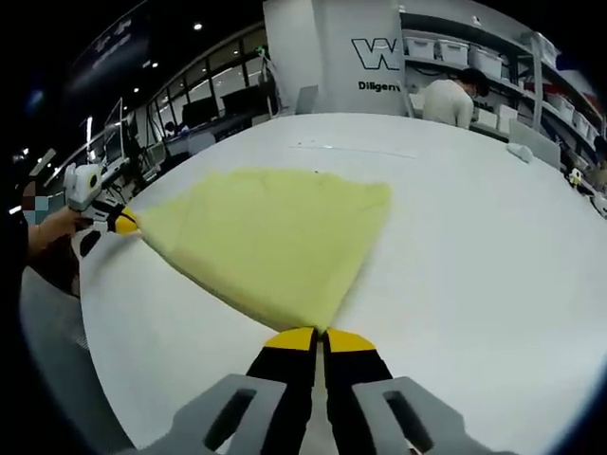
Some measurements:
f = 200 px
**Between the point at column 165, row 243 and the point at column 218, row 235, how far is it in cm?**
9.0

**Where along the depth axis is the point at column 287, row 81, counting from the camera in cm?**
188.7

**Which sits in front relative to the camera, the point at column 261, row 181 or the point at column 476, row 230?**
point at column 476, row 230

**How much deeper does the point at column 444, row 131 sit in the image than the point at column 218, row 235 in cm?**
34.1

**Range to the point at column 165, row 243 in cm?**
20.7

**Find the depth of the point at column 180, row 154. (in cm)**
197.0

